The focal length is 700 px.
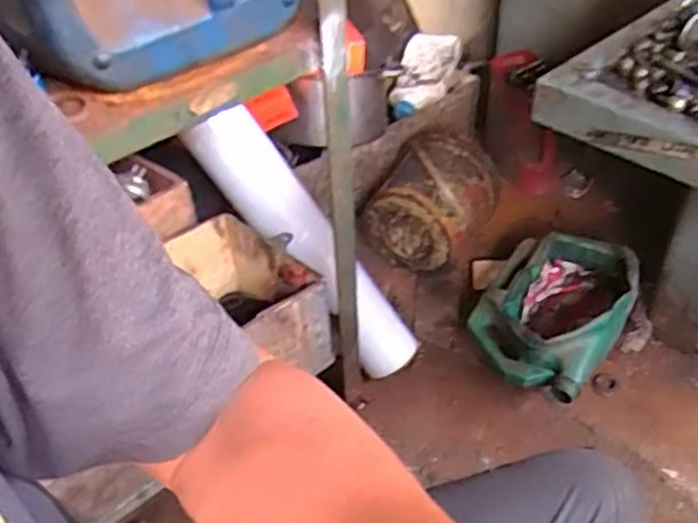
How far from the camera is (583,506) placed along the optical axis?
463 mm

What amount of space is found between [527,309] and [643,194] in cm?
35.5

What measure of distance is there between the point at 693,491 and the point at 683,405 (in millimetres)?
165

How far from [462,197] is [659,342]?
0.429m

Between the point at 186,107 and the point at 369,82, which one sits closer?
the point at 186,107

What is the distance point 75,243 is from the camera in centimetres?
26.1

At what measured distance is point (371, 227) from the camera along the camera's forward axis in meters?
1.317

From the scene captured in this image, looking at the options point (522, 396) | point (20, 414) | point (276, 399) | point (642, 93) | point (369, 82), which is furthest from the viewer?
point (369, 82)

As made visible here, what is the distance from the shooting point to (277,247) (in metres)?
0.950

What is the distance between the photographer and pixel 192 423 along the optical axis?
30.0cm

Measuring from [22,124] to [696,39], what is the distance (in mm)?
621

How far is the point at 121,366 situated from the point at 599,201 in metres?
1.341

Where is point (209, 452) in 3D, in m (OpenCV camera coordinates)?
(-0.057, 0.081, 0.301)

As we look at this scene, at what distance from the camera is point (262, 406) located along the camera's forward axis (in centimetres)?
29.7

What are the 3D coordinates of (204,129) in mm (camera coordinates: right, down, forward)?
(-186, -173, 1027)

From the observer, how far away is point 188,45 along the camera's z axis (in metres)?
0.683

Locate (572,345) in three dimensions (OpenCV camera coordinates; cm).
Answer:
(33.3, 12.6, 100.3)

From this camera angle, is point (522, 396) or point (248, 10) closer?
point (248, 10)

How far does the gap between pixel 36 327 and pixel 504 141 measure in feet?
4.479

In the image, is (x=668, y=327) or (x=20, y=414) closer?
(x=20, y=414)

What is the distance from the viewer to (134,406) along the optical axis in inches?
11.18

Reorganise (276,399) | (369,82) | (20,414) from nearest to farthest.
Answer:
(20,414) → (276,399) → (369,82)

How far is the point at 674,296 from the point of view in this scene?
1080mm
